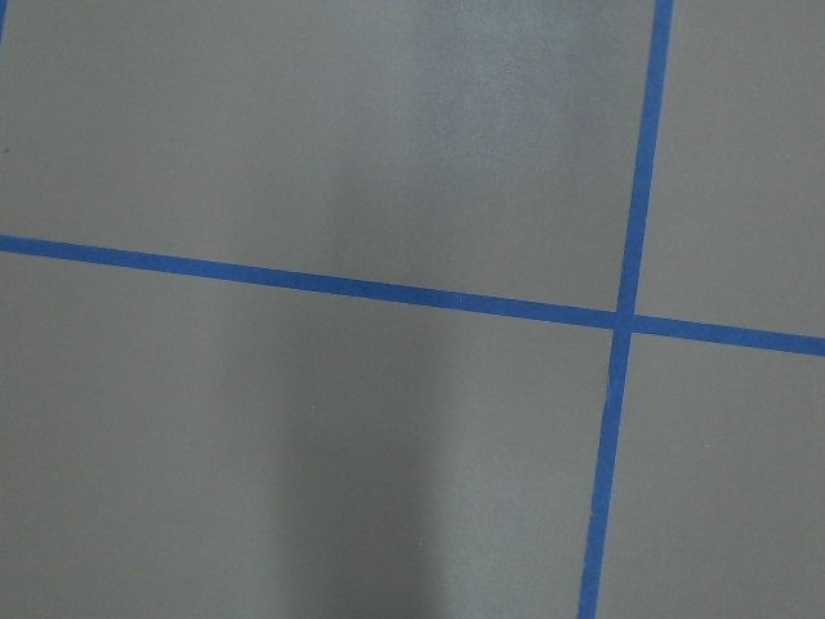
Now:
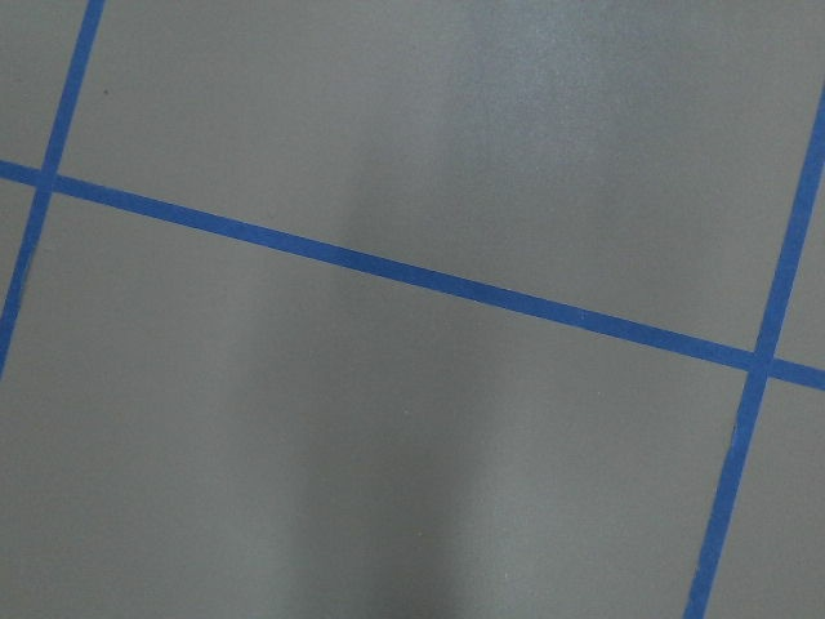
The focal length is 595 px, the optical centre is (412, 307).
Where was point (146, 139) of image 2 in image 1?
[49, 188]
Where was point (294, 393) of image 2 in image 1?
[211, 403]
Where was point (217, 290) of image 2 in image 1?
[129, 318]
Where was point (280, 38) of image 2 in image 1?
[159, 81]
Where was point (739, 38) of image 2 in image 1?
[567, 31]
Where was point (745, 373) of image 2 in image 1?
[611, 331]
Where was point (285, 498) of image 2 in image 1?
[214, 500]
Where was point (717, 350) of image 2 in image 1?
[583, 314]
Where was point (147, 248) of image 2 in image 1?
[62, 287]
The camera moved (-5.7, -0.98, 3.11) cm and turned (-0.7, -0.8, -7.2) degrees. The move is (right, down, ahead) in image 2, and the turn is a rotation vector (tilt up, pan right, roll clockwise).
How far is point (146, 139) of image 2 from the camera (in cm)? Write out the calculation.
Match in image 1: (49, 188)
Lens distortion: small
With the camera's turn undone = (49, 188) rotated by (0.7, 0.8, 7.2) degrees = (77, 138)
Disparity in x = 77 - 146 = -69 px
Pixels from centre = 77 - 412 = -335 px
Depth = (focal length · move right - pixels from centre · move ahead) / disparity = (595 · (-5.7) - (-335) · 3.11) / (-69) = (-3391.5 - (-1041.85)) / (-69) = -2349.65 / (-69) = 34.1 cm
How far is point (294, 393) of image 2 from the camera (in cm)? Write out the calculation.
Match in image 1: (211, 403)
Lens distortion: small
With the camera's turn undone = (211, 403) rotated by (0.7, 0.8, 7.2) degrees = (211, 370)
Disparity in x = 211 - 294 = -83 px
Pixels from centre = 211 - 412 = -201 px
Depth = (focal length · move right - pixels from centre · move ahead) / disparity = (595 · (-5.7) - (-201) · 3.11) / (-83) = (-3391.5 - (-625.11)) / (-83) = -2766.39 / (-83) = 33.3 cm
